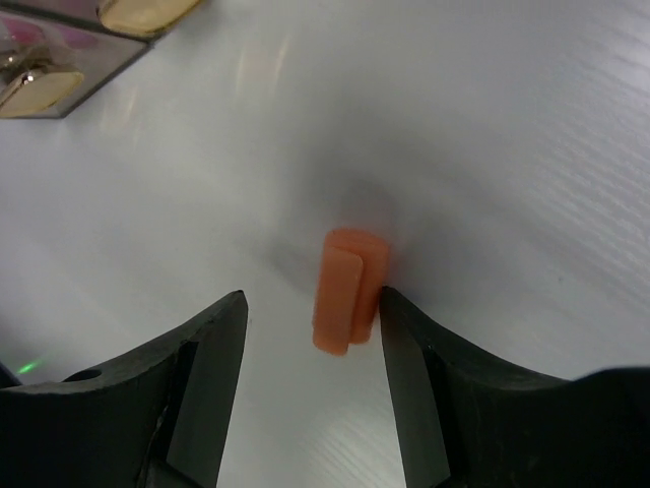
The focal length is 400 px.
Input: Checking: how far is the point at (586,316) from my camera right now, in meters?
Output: 0.12 meters
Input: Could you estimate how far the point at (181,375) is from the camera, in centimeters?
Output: 8 centimeters
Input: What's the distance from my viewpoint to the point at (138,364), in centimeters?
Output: 8 centimeters
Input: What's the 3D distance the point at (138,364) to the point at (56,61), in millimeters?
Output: 140 millimeters
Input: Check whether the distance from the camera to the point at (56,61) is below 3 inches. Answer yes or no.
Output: no
